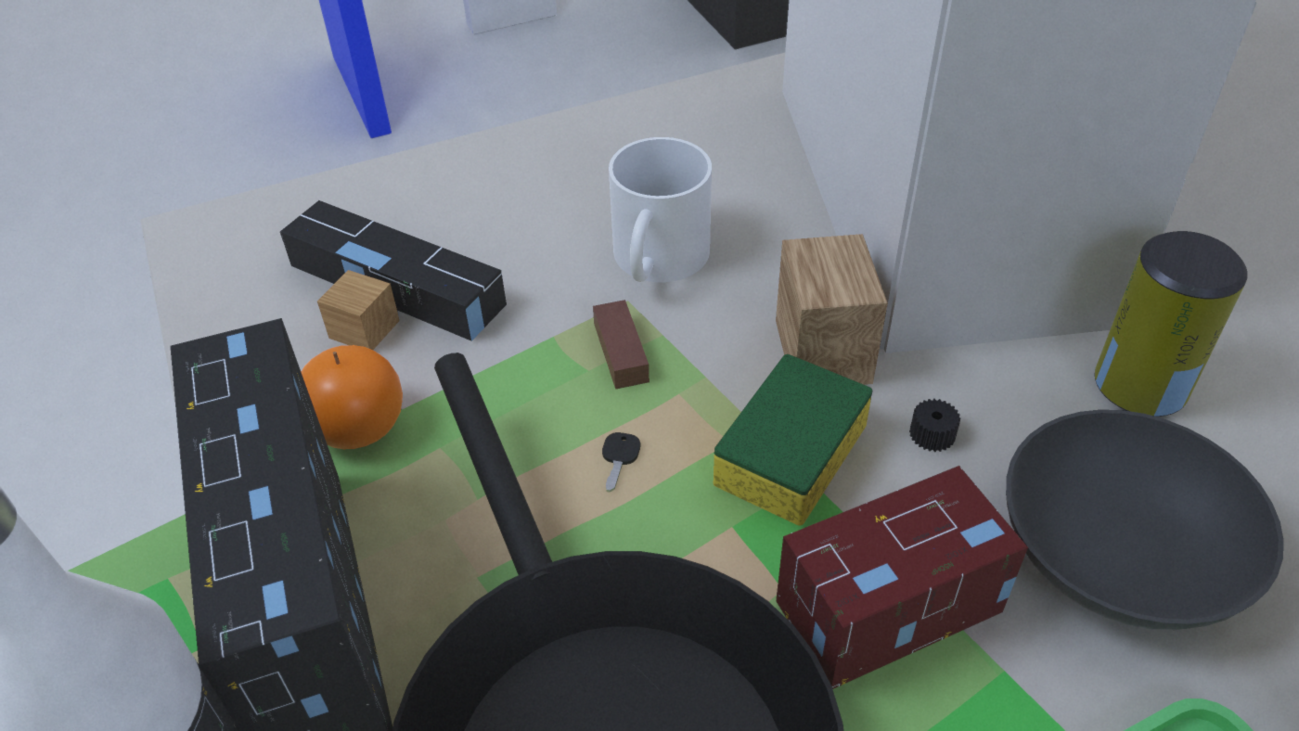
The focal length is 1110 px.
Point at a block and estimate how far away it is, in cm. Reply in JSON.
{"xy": [831, 304], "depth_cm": 75.6}
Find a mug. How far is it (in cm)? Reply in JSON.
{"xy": [661, 218], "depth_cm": 85.3}
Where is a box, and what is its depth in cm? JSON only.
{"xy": [270, 542], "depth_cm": 54.3}
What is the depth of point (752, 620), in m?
0.642
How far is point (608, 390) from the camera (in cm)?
81.7
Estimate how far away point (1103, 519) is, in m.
0.724
